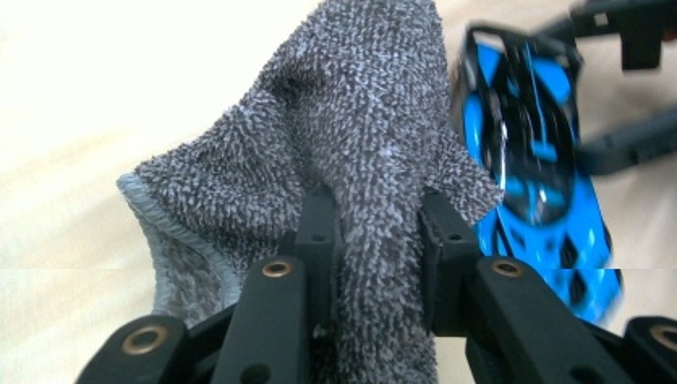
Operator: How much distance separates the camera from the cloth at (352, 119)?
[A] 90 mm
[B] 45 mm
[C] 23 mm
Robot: A
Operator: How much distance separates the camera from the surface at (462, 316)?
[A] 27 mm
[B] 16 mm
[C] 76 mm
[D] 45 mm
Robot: C
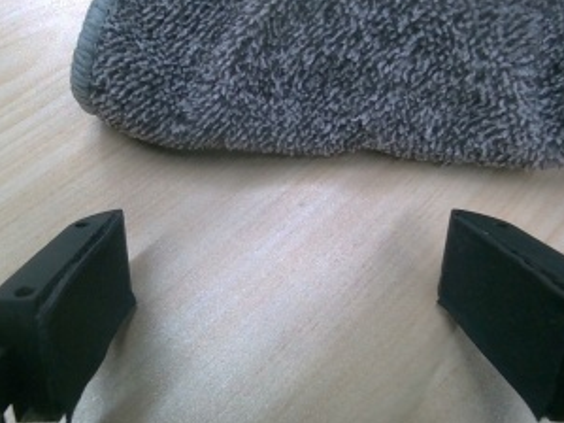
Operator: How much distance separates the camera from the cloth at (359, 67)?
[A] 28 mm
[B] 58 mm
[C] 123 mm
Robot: C
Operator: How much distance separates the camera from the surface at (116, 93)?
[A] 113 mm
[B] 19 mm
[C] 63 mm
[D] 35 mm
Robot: A
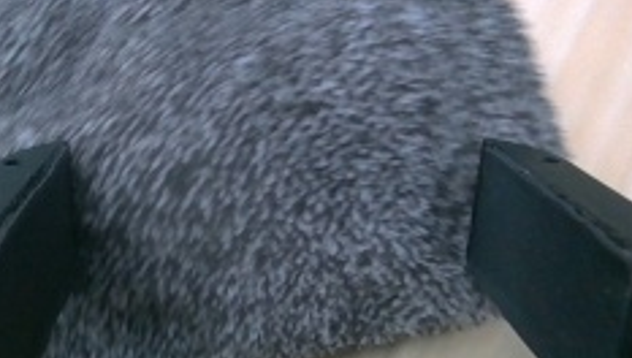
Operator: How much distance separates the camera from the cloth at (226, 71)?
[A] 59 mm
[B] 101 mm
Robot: B
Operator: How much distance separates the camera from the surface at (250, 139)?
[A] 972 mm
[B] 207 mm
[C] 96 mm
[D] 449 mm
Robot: C
